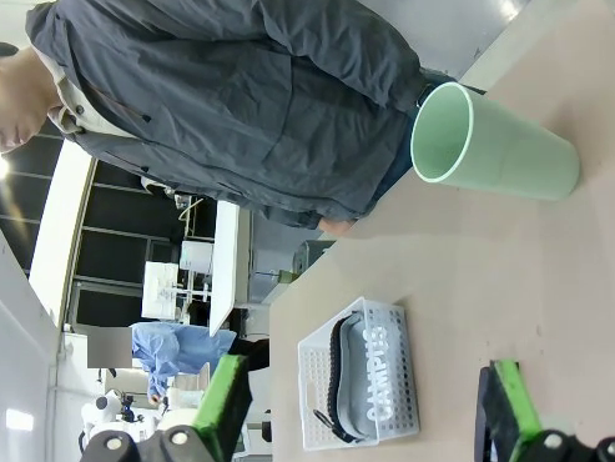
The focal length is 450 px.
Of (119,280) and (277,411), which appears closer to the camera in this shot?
(277,411)

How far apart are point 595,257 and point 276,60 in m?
0.501

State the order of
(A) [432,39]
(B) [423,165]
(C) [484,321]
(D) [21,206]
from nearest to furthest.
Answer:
(B) [423,165]
(C) [484,321]
(A) [432,39]
(D) [21,206]

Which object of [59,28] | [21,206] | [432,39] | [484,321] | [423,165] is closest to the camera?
[423,165]

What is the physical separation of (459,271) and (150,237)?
6.393m

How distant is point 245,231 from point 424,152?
1691 mm

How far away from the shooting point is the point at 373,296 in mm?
766

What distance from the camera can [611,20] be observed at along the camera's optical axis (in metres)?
0.352

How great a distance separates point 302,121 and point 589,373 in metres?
0.519

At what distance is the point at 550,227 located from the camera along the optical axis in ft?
1.377

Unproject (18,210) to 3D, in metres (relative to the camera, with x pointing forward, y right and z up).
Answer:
(5.639, -4.242, 0.297)

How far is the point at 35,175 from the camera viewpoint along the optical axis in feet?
19.207

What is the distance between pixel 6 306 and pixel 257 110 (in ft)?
12.865

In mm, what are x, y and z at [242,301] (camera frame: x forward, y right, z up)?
(1982, -292, -314)

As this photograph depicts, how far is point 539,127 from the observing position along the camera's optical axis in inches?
14.62

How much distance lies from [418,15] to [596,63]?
2268 mm

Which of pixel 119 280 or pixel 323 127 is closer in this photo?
pixel 323 127

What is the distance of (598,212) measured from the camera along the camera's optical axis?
1.195ft

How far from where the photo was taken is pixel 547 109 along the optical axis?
1.440 ft

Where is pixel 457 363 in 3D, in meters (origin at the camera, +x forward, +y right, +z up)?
(0.532, 0.188, -0.170)

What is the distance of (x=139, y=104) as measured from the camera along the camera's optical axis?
63.1 centimetres

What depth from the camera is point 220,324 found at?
218.1 centimetres

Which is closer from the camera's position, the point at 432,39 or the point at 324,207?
the point at 324,207
